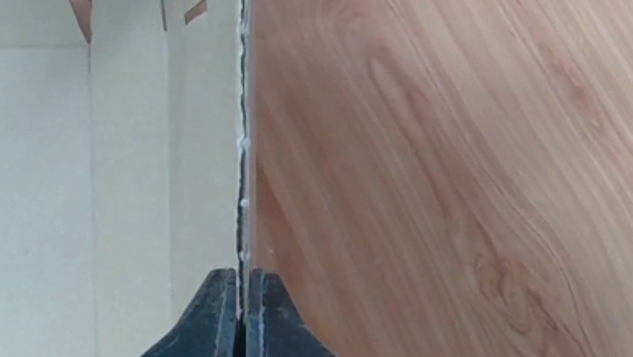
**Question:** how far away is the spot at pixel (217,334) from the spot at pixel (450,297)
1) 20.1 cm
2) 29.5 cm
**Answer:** 2

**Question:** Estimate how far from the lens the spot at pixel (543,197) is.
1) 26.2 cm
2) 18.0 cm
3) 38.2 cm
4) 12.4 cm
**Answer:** 3

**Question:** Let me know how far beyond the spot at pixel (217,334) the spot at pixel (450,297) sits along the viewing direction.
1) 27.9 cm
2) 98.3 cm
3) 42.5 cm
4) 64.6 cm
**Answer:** 1

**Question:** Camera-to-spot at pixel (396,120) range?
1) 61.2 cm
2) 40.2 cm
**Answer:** 2

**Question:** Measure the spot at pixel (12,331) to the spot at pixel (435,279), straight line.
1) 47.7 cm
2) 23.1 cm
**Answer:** 2

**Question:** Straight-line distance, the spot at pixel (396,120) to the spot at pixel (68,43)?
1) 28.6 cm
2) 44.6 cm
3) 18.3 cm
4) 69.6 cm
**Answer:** 3

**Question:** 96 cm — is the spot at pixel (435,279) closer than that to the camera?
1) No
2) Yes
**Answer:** 2

